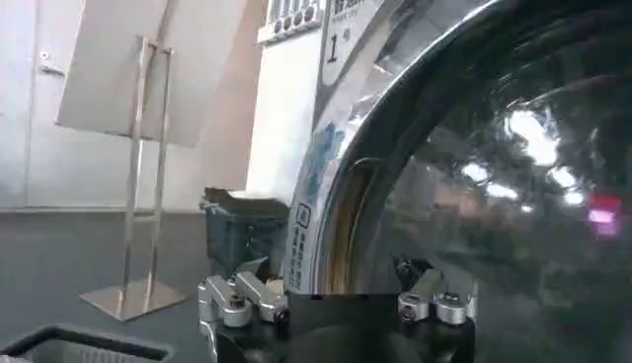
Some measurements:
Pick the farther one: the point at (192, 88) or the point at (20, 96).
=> The point at (20, 96) is further away.
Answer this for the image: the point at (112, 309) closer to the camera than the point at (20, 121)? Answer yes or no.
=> Yes
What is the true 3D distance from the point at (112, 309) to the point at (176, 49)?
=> Close to 3.4 feet.
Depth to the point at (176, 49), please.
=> Maybe 4.3 feet.
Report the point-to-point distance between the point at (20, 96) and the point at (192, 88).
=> Straight line: 5.8 feet.
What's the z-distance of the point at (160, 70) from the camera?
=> 4.2 feet, roughly.
